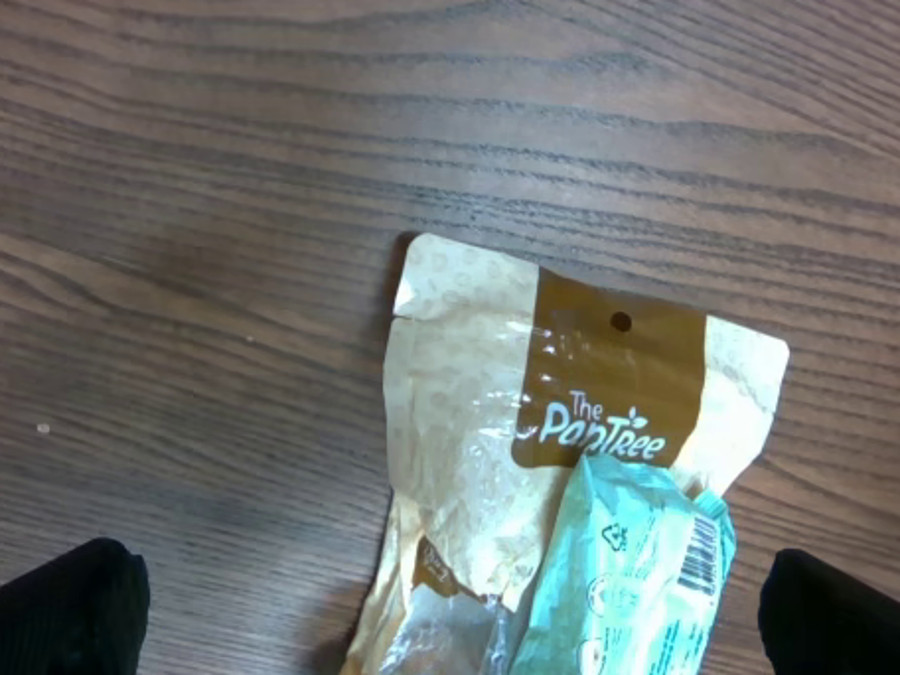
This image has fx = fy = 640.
Question: Is the tan pouch at a distance of less than 0.06 m from the tips of the gripper fingers? (yes/no)
Answer: no

Question: Please find the distance between the teal packet and the gripper's fingertips.
Answer: 0.125 m

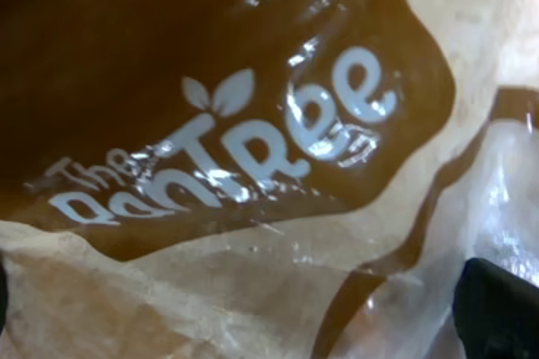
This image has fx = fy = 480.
Question: Is the beige printed pouch at a distance of less than 0.02 m from the tips of the gripper fingers? (yes/no)
Answer: no

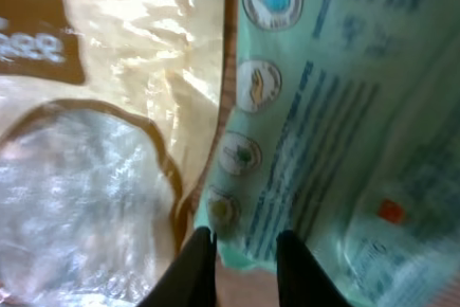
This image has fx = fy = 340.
Question: Is the teal packet at a distance of less than 0.1 m from the tips of the gripper fingers? (yes/no)
Answer: yes

